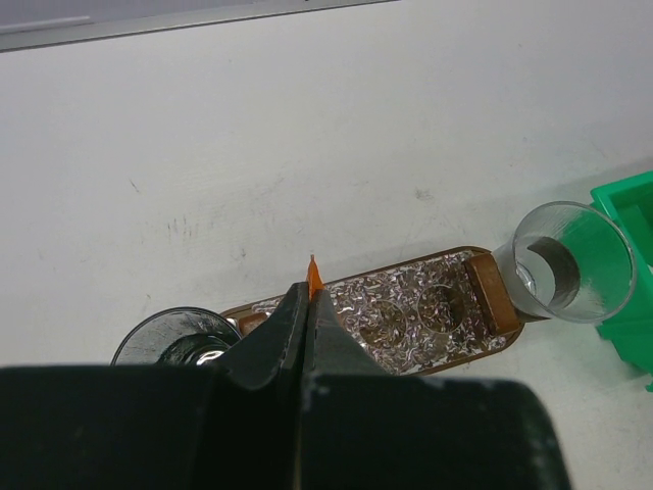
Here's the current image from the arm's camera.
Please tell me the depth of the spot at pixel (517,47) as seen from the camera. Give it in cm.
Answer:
It's roughly 48.2 centimetres from the lens.
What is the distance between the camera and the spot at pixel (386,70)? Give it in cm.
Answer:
It's 46.2 centimetres away.
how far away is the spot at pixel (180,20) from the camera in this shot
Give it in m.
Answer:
0.468 metres, roughly.
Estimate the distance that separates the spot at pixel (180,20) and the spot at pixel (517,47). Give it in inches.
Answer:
Looks like 16.0 inches.
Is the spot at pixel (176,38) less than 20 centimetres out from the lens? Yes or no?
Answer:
No
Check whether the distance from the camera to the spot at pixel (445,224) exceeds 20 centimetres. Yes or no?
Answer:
Yes
